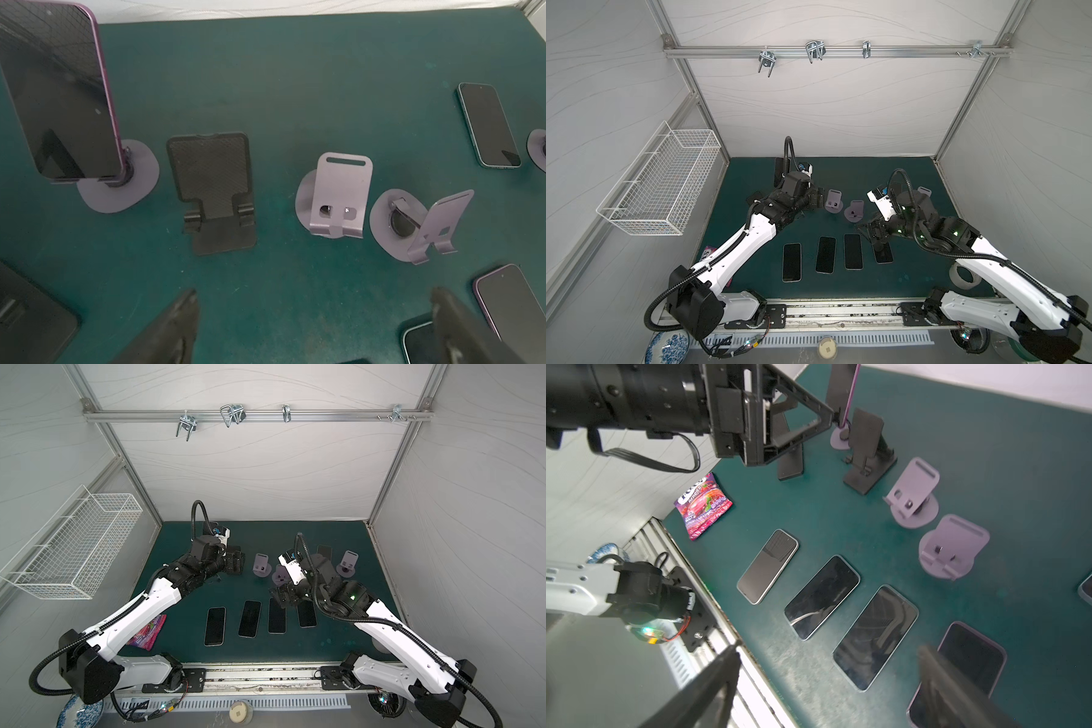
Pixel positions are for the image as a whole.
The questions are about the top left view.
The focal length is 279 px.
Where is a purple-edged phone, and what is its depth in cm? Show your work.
Position in the image: (55, 81)
Edge pixels: (13, 103), (103, 74)
Size in the image = sqrt((103 - 13)^2 + (103 - 74)^2) = 95 px
Real size ≈ 7.6 cm
Distance from the camera = focal length * real size / size in the image = 279 * 7.6 / 95 = 22.3 cm
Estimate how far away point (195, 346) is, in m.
0.274
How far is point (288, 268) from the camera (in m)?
0.319
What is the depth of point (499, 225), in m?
0.387
